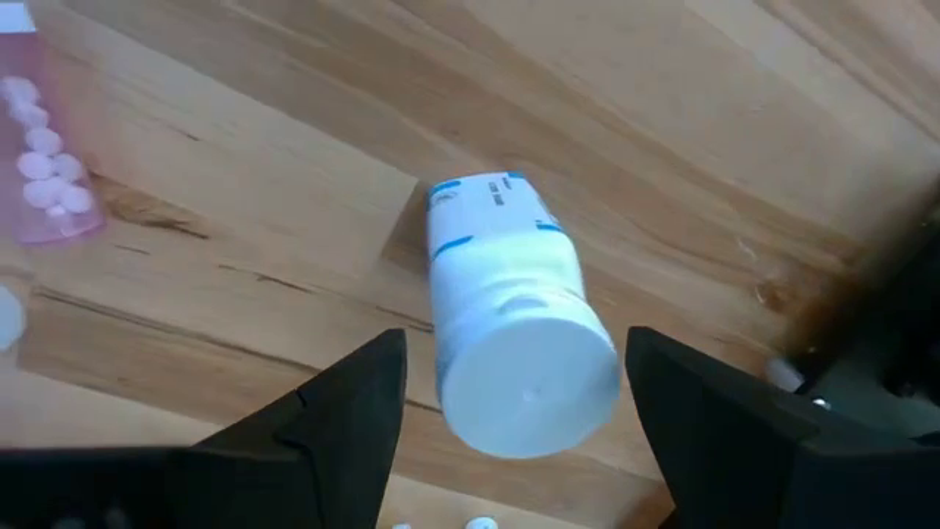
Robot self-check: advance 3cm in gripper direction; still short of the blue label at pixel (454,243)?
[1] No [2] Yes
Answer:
1
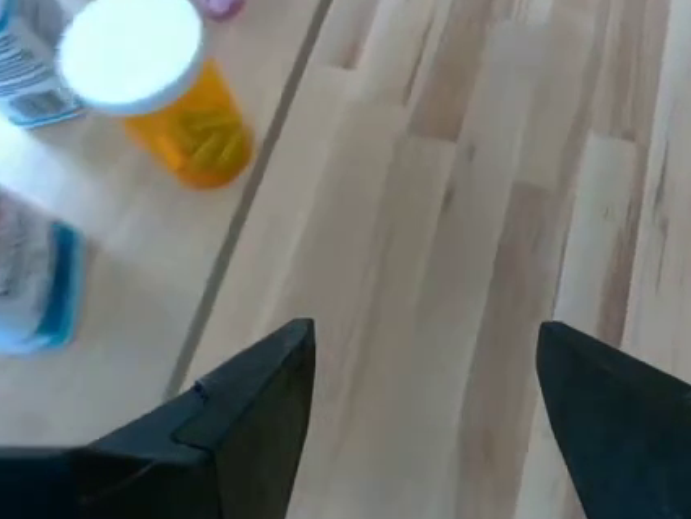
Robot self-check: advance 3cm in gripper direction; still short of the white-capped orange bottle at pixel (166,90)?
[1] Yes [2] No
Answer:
1
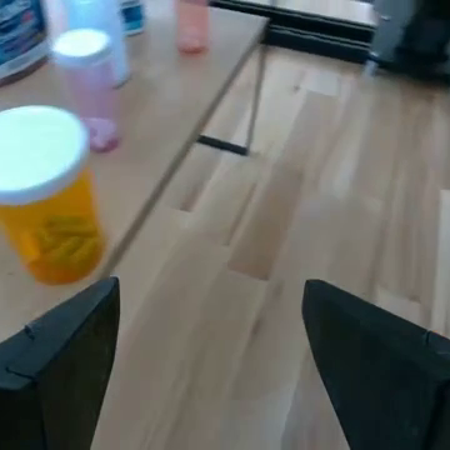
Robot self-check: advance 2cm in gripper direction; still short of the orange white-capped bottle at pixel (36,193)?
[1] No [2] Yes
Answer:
2
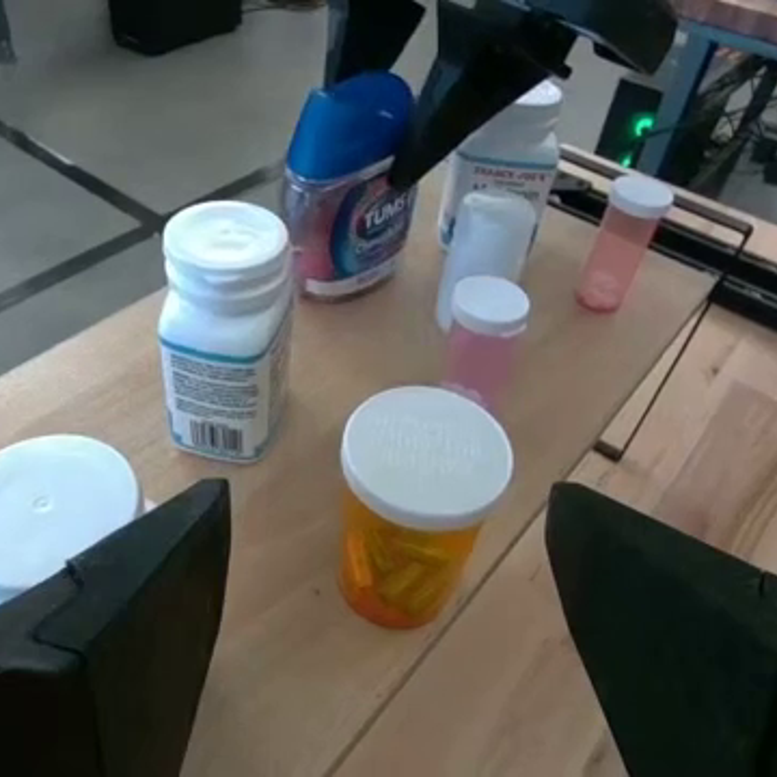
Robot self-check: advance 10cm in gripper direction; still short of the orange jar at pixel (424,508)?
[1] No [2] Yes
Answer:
1
